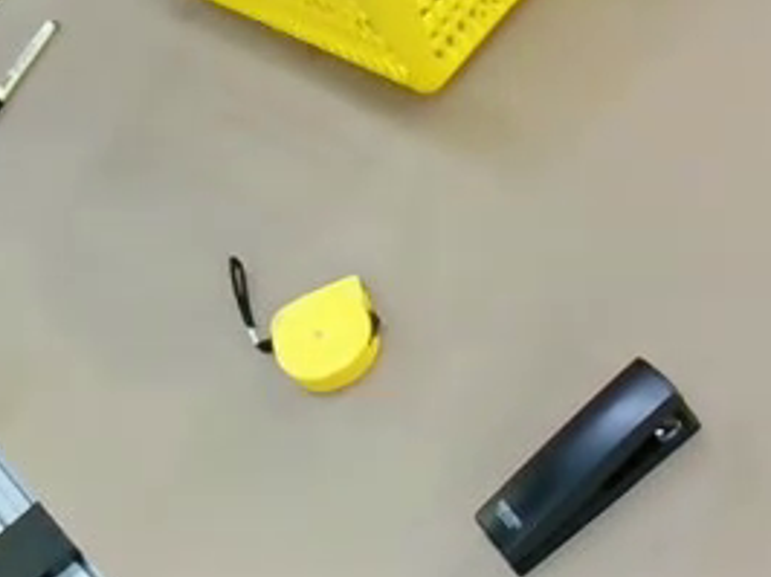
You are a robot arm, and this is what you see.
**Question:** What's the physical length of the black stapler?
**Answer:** 110 millimeters

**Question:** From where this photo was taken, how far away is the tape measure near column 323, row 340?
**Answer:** 590 millimeters

